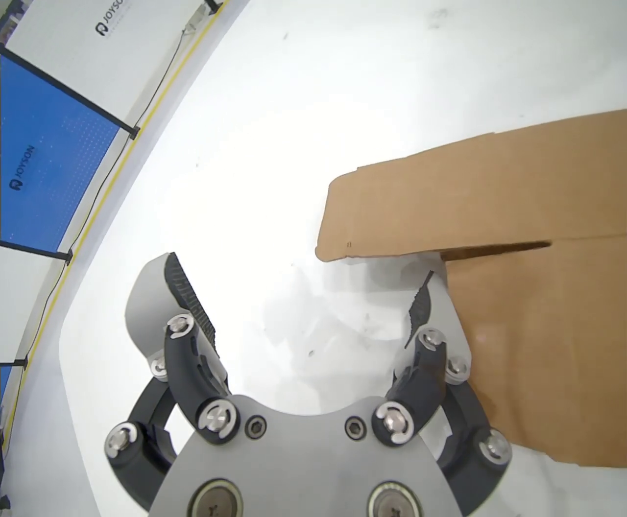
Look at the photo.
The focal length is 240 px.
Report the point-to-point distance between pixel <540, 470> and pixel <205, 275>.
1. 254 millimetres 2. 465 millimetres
1
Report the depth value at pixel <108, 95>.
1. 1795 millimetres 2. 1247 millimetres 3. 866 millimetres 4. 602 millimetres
1
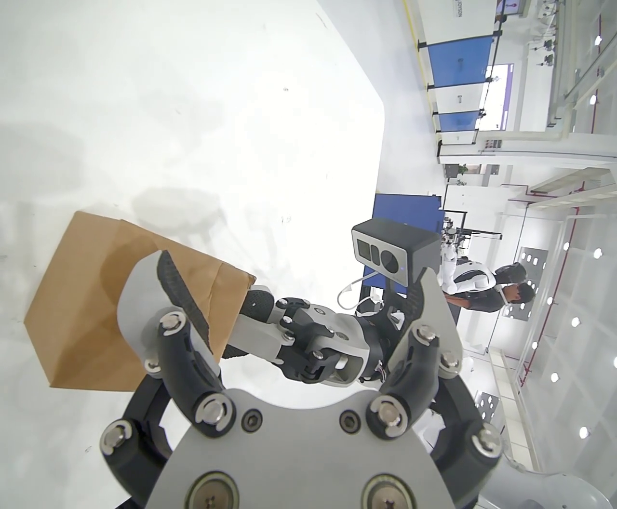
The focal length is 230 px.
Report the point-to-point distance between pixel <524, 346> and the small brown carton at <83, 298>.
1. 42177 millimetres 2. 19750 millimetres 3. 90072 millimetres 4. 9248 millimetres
4
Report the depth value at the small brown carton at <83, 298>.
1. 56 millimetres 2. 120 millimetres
2
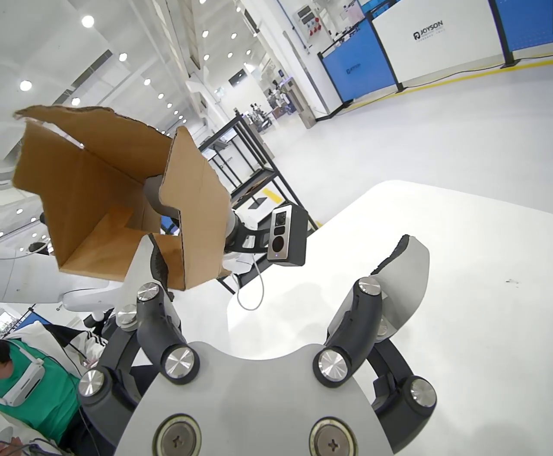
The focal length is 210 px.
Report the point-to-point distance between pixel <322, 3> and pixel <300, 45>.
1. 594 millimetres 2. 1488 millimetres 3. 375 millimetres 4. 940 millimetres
2
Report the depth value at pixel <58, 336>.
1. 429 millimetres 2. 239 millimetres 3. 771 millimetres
3
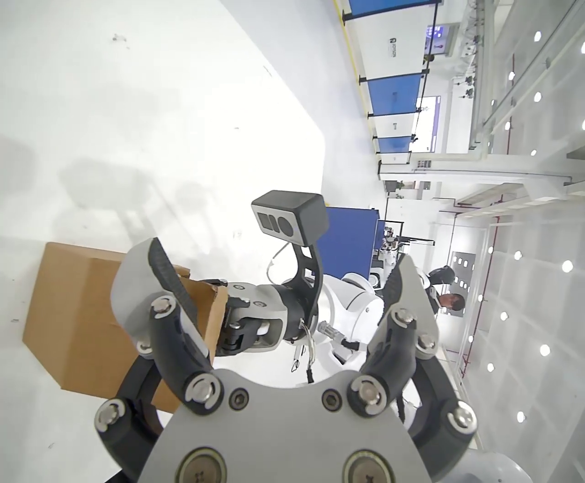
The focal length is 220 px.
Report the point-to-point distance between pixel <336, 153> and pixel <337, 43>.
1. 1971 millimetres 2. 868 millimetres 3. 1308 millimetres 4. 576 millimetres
3
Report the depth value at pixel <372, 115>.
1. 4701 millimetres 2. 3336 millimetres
1
